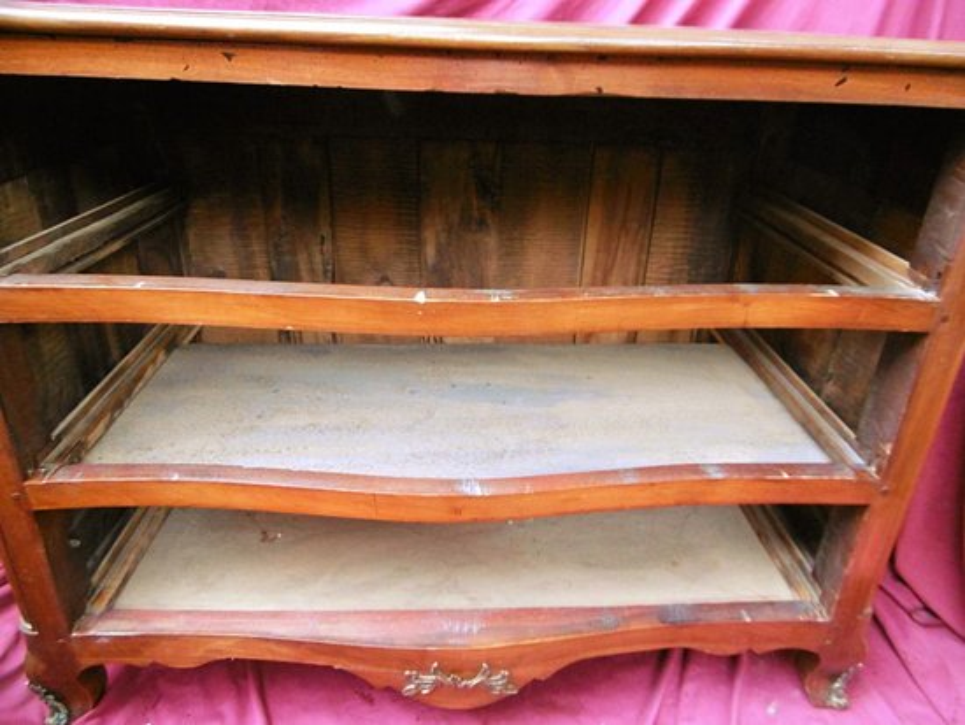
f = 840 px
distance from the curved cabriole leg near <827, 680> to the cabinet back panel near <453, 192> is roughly 97 cm
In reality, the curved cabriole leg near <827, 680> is 10 cm wide.
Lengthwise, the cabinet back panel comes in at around 93 cm.
